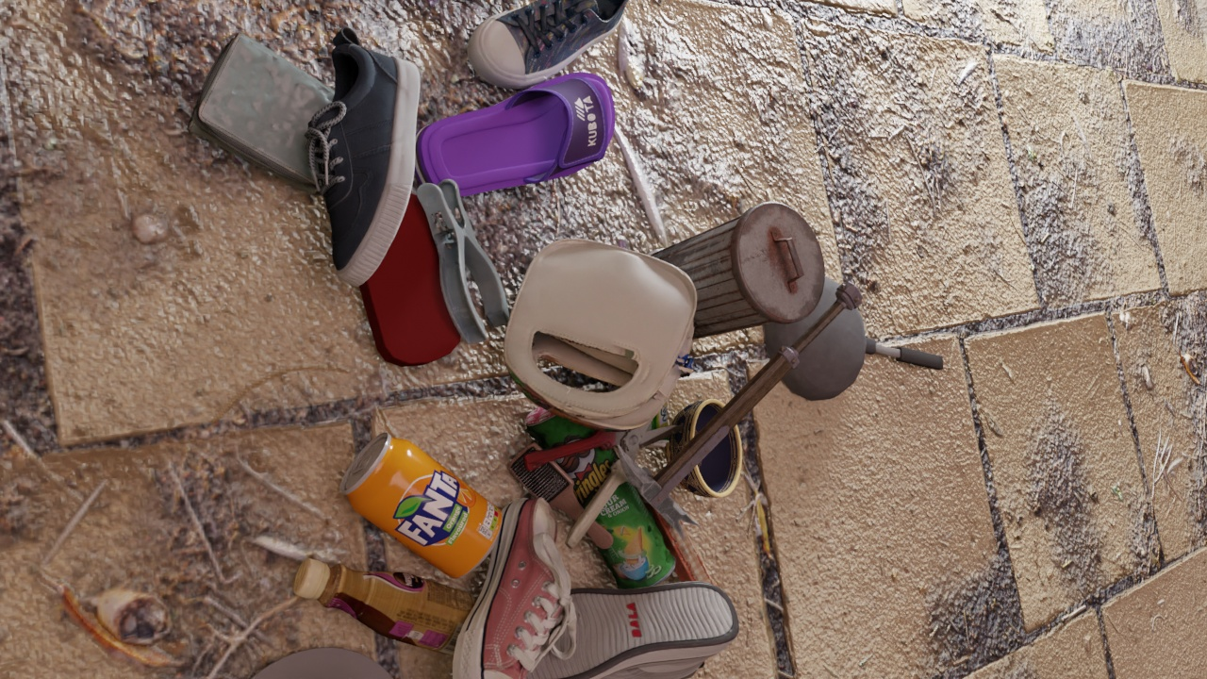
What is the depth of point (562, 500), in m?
0.89
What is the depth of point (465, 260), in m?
0.83
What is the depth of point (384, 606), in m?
0.76
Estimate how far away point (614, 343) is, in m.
0.85
